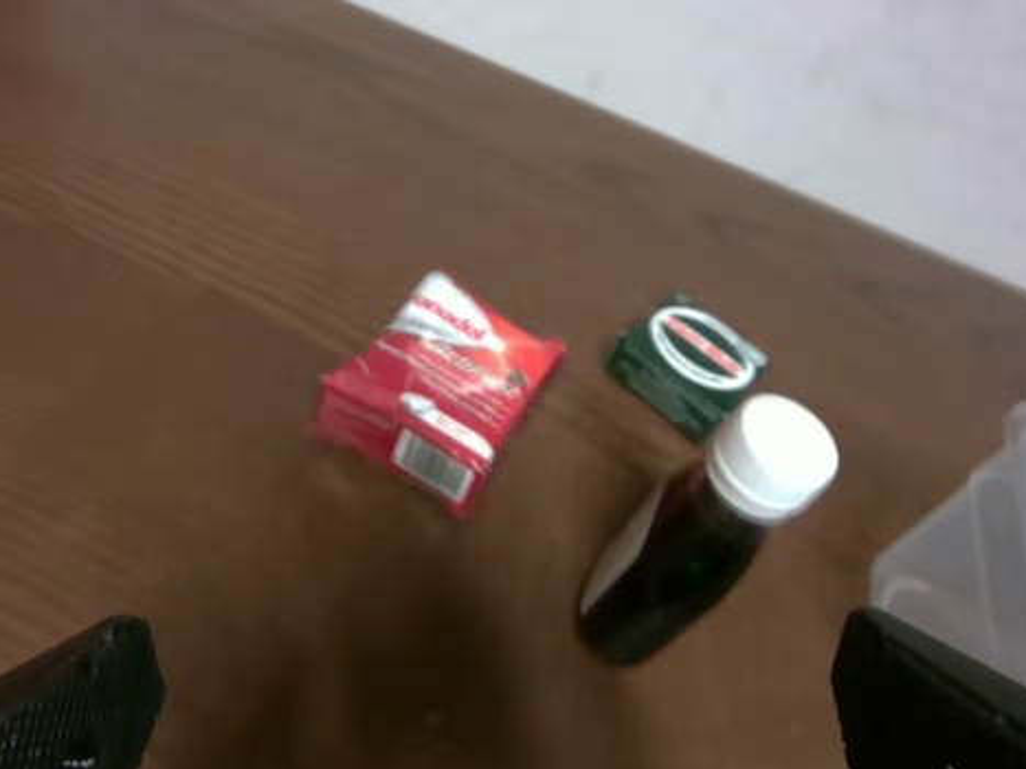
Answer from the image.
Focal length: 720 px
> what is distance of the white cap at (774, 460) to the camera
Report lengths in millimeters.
~188mm
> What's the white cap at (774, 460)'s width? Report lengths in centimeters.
~3.5cm
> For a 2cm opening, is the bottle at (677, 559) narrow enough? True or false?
false
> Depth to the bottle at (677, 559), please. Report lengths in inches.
~8.4in
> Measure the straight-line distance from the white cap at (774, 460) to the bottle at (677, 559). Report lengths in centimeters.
~4.5cm
